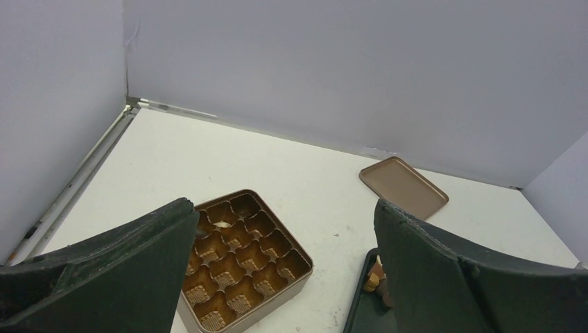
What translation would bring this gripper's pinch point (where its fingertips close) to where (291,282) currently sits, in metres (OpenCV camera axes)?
(0.004, 0.137, 0.265)

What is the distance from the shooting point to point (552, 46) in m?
0.668

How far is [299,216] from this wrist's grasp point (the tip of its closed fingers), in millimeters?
444

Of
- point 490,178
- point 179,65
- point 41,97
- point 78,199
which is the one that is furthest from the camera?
point 490,178

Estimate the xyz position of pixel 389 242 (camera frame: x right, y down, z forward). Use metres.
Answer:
(0.040, 0.030, 0.123)

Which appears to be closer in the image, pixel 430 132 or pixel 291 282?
pixel 291 282

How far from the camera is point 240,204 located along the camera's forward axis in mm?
510

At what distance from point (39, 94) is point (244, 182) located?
0.351m

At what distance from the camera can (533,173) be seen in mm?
913

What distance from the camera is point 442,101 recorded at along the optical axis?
0.752 metres

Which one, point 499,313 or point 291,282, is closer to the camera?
point 499,313

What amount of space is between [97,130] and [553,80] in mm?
1048

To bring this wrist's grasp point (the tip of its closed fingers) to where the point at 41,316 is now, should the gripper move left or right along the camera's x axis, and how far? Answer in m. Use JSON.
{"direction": "left", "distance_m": 0.046}

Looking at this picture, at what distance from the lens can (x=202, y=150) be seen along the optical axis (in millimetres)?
652

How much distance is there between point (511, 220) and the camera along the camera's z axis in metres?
0.785

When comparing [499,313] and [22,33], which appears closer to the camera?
[499,313]

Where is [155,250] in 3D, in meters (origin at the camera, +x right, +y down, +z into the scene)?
(-0.049, 0.029, 0.107)

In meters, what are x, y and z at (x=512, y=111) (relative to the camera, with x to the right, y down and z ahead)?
(0.575, -0.154, 0.774)

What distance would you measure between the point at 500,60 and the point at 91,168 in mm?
899

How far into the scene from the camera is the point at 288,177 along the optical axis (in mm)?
662

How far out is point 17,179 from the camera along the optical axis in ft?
1.349

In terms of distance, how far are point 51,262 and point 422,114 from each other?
82.4cm

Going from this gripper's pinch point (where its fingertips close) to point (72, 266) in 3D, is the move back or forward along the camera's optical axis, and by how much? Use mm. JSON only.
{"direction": "back", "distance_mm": 81}

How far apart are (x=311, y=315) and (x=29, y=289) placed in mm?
443

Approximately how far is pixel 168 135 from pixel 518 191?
3.312ft

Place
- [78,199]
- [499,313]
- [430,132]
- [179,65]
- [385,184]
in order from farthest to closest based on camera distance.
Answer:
[430,132]
[385,184]
[179,65]
[78,199]
[499,313]

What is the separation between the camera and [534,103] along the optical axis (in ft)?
2.491
